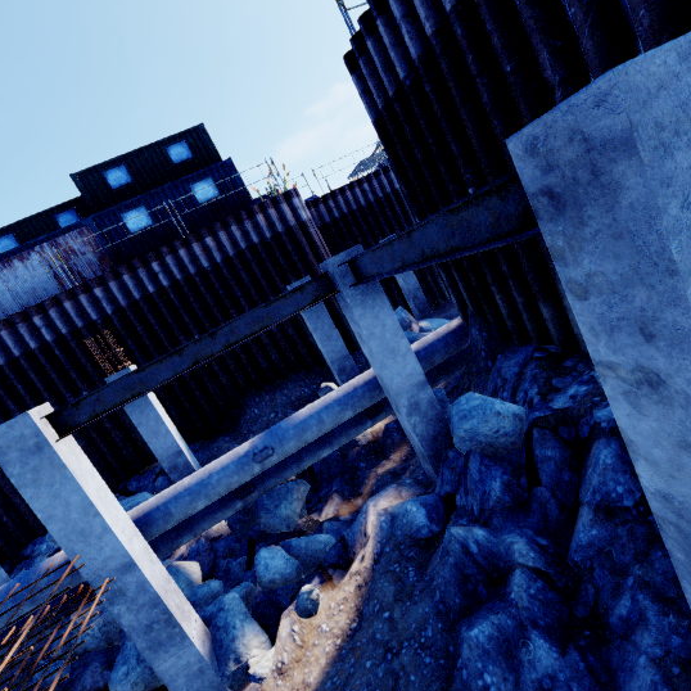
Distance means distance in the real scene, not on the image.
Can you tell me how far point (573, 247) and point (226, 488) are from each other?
7753 millimetres

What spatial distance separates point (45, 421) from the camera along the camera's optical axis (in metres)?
5.69

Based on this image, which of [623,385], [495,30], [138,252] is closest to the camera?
[623,385]

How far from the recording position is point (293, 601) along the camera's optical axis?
7049mm

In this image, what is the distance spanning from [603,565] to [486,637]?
124 centimetres

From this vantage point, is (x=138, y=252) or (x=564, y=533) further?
(x=138, y=252)

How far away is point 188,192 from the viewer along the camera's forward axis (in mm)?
16940

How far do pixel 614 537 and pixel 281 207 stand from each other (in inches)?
571

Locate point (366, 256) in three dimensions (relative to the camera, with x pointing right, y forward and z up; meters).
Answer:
(0.29, 5.39, 1.18)

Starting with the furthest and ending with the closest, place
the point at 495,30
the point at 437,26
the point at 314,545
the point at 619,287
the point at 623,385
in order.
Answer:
the point at 314,545 → the point at 437,26 → the point at 495,30 → the point at 623,385 → the point at 619,287

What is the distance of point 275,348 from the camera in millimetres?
15865

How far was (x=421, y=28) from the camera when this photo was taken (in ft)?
18.7

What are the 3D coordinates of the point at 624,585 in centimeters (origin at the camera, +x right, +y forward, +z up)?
(236, 337, -202)

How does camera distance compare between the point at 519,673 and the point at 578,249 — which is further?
the point at 519,673

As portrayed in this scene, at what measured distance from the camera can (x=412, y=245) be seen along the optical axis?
4.05 meters

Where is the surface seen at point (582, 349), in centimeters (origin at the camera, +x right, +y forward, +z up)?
(343, 579, -6)

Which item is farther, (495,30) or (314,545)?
(314,545)

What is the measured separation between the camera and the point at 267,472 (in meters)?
8.85

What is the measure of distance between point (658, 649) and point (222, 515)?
7663mm

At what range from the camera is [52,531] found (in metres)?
5.60

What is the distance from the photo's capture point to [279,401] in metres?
15.1

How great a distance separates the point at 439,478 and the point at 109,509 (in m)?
4.98

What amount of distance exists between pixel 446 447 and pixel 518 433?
1.73 meters
